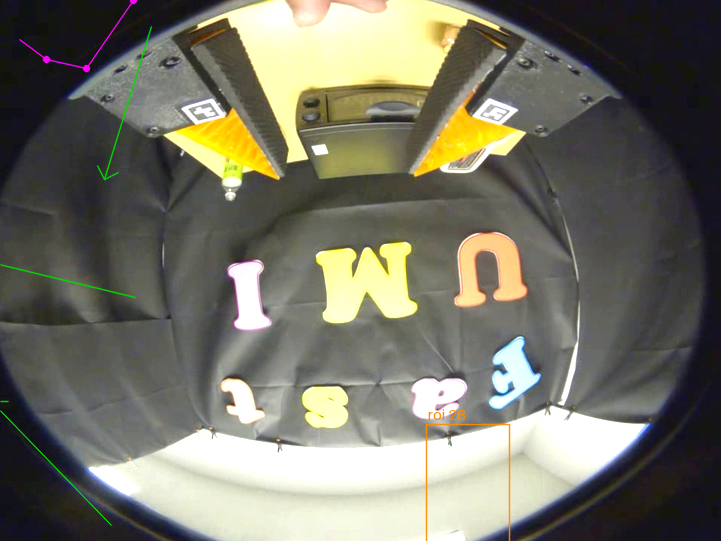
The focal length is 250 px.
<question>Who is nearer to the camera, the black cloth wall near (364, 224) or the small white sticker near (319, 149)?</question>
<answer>Pretty sure it's the small white sticker.</answer>
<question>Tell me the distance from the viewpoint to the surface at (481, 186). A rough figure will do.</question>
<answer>82cm, roughly.</answer>
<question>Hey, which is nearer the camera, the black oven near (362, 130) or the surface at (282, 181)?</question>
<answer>The black oven near (362, 130) is in front.</answer>
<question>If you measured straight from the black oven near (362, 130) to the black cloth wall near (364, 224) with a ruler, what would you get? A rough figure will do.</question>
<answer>Roughly 48cm.</answer>
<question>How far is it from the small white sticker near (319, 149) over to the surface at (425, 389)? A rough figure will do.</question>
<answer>Estimated: 102cm.</answer>
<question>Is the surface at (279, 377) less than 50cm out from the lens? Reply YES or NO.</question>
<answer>NO</answer>
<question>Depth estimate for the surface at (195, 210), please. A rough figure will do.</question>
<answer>It's 89cm away.</answer>
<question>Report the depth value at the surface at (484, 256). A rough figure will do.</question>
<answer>Its depth is about 85cm.</answer>
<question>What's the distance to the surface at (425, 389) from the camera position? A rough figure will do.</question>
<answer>Around 88cm.</answer>
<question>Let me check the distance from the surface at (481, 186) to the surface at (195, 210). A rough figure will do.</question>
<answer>The distance is about 120cm.</answer>
